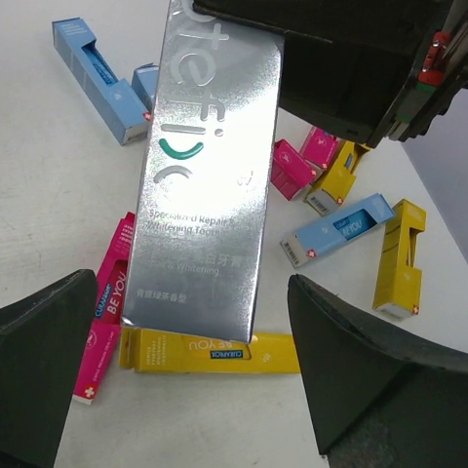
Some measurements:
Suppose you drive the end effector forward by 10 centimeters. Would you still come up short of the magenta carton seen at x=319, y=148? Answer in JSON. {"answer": true}
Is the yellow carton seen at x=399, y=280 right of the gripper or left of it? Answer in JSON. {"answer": "right"}
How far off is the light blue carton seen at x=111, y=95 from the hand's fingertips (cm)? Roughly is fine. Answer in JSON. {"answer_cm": 34}
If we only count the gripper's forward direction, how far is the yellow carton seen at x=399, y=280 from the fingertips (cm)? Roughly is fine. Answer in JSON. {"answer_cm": 17}
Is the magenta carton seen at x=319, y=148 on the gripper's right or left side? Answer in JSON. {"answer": "right"}
